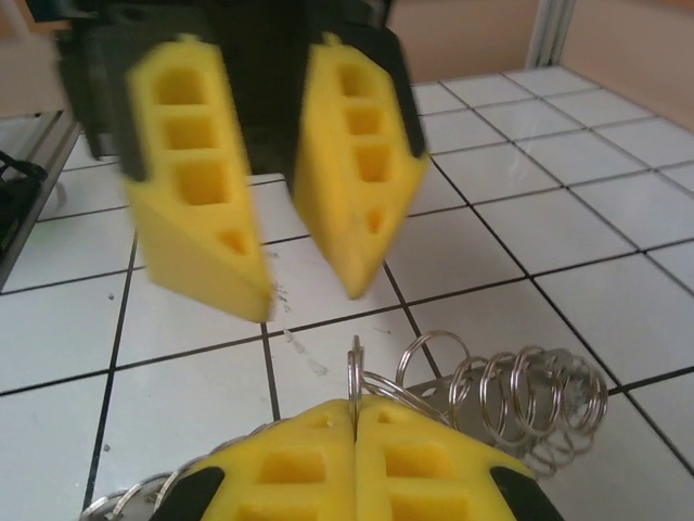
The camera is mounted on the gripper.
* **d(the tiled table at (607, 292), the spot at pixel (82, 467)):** 35 centimeters
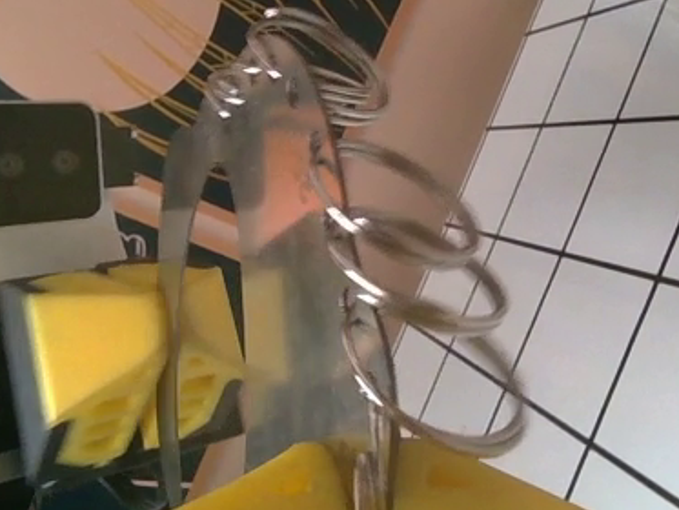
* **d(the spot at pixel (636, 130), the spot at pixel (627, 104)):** 3 centimeters
